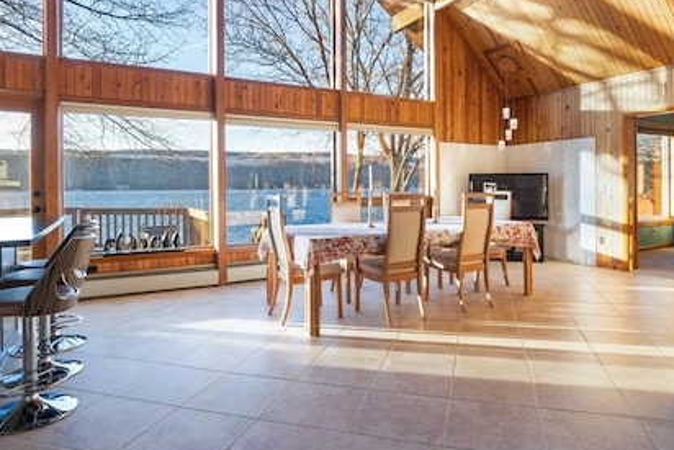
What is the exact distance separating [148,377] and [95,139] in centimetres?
314

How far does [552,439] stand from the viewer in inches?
75.8

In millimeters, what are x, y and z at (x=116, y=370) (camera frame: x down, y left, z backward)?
(835, 1269, -2817)

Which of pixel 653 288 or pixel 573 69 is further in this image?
pixel 573 69

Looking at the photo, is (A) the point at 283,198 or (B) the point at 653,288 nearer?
(B) the point at 653,288

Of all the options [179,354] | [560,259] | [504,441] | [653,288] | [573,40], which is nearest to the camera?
[504,441]

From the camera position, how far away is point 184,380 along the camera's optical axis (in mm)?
2647

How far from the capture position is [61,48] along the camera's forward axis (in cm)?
459

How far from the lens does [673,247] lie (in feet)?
24.9

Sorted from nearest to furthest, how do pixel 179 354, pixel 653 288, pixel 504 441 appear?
pixel 504 441, pixel 179 354, pixel 653 288

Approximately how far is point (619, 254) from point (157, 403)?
5760 millimetres

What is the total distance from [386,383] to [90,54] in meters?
4.42

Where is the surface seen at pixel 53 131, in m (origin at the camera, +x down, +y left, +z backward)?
(-0.91, 2.71, -4.53)

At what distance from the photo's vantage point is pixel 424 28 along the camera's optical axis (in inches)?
264

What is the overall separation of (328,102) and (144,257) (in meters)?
2.90

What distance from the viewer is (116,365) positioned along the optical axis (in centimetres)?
290

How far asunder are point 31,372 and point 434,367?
2.09 m

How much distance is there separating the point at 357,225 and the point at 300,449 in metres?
2.69

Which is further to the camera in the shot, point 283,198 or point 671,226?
point 671,226

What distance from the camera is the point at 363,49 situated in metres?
6.36

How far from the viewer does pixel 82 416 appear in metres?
2.28

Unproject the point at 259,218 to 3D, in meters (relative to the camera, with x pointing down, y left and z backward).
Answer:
(-0.10, 0.94, -5.75)

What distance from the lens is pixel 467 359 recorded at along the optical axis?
112 inches
